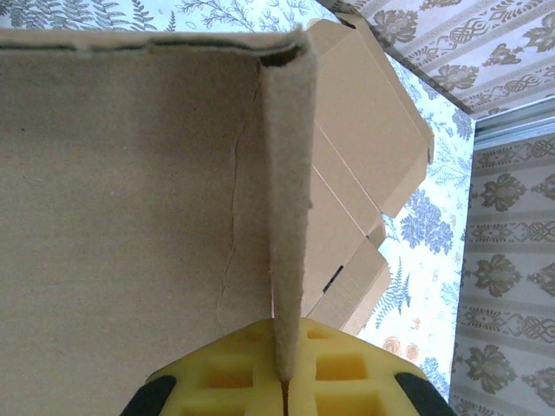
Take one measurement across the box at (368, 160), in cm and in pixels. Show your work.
Actual size ≈ 38.2 cm
Opposite edges: (365, 323), (372, 35)
Size in pixels = sqrt((372 - 365)^2 + (323 - 35)^2) = 288 px
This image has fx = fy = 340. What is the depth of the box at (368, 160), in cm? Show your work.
Depth = focal length * actual size / size in pixels = 340 * 38.2 / 288 = 45.1 cm
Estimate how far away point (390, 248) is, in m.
0.450
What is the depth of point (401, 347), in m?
0.445
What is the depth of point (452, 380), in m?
0.538
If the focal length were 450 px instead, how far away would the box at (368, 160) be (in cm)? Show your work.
Depth = focal length * actual size / size in pixels = 450 * 38.2 / 288 = 59.7 cm
